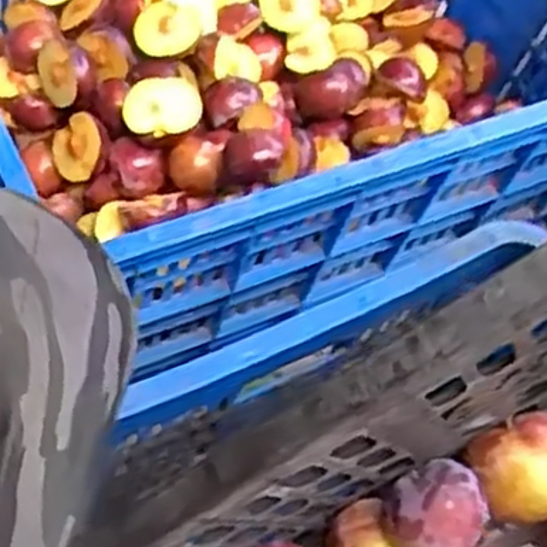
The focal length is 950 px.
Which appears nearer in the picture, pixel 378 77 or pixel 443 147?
pixel 443 147

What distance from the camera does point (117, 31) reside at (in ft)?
2.546

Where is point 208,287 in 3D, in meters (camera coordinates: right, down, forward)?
(-0.049, 0.010, 0.704)

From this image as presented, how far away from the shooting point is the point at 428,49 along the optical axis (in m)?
0.963

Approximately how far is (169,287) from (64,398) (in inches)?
13.60

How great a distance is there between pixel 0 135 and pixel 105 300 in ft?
0.982

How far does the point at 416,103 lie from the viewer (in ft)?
2.799

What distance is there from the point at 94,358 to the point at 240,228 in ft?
0.936

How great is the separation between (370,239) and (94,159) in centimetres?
23.0

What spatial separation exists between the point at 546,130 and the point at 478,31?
0.878ft

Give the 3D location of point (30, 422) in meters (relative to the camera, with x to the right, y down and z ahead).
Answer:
(-0.086, 0.052, 0.334)

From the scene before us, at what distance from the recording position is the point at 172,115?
71.8cm

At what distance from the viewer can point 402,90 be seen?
2.765 ft

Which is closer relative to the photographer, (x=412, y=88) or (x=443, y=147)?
(x=443, y=147)

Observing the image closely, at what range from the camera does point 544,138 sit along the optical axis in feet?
2.453

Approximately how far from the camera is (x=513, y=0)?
3.115 feet

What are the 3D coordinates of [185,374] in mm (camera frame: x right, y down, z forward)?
(-51, 57, 553)

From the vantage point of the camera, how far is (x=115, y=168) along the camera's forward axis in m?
0.726

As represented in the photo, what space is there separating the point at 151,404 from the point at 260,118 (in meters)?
0.297

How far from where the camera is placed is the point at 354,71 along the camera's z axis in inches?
33.93
